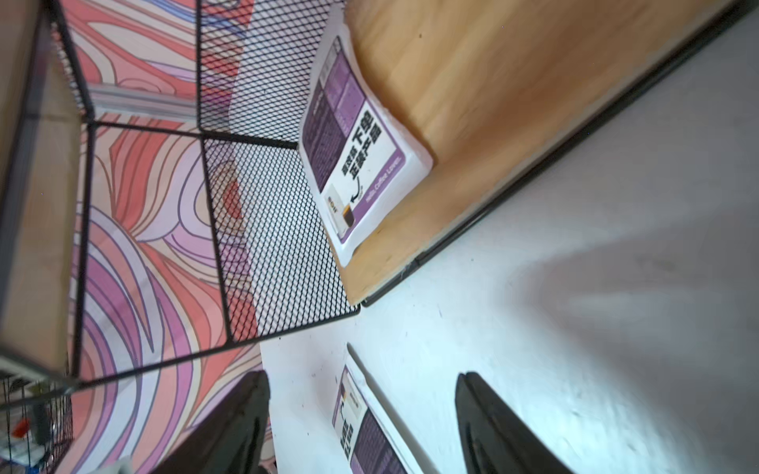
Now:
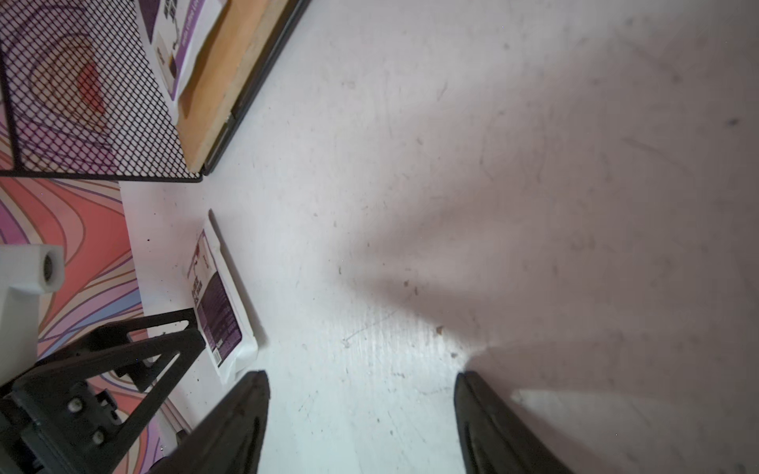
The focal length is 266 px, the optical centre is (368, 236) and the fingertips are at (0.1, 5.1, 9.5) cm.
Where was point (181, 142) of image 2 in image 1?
[344, 283]
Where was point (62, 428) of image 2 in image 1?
out of view
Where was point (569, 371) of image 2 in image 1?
out of view
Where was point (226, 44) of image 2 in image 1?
[424, 202]
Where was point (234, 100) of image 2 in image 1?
[422, 251]
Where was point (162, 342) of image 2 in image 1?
out of view
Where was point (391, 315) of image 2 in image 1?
out of view
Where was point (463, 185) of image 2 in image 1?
out of view
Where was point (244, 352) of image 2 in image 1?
out of view
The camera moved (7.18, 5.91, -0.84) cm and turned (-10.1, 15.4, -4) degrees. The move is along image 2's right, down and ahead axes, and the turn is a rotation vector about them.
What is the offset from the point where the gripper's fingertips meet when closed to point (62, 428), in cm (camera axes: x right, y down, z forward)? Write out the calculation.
In image 1: out of view, so can't triangulate
Depth by eye: about 14.1 cm
Right of the camera: about -16.3 cm
Down from the camera: about 9.5 cm
Offset = (right, down, depth) - fingertips = (-16.3, 9.5, 14.1) - (0.1, 5.1, 9.5) = (-16.4, 4.4, 4.6) cm
If I closed now, would that point be between the fingertips? no
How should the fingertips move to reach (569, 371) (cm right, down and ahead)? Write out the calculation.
In image 1: out of view, so can't triangulate
Depth by eye: about 7.8 cm
Right of the camera: about 5.9 cm
Down from the camera: about 3.7 cm
Offset = (right, down, depth) - fingertips = (5.9, 3.7, 7.8) - (0.1, 5.1, 9.5) = (5.8, -1.4, -1.7) cm
If I closed now, would that point be between the fingertips? no
